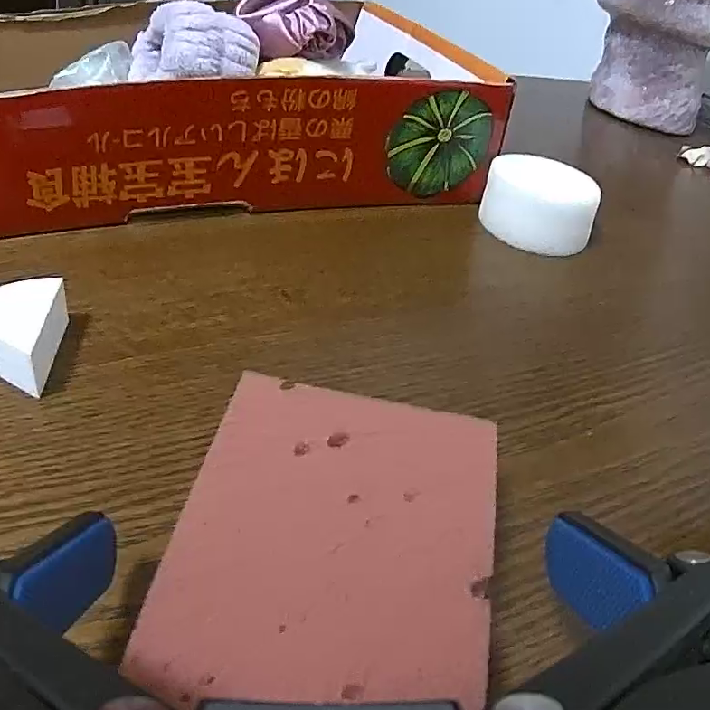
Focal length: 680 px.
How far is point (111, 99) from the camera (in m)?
0.259
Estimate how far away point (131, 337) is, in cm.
23.9
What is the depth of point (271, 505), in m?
0.148
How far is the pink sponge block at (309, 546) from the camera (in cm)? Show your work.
Real size ≈ 7.0 cm
Edge pixels: (170, 539), (494, 556)
Size in the image = √((494 - 170)² + (556 - 539)²) = 324 px
Depth = focal length × real size / size in the image = 680 × 7.0 / 324 = 14.7 cm
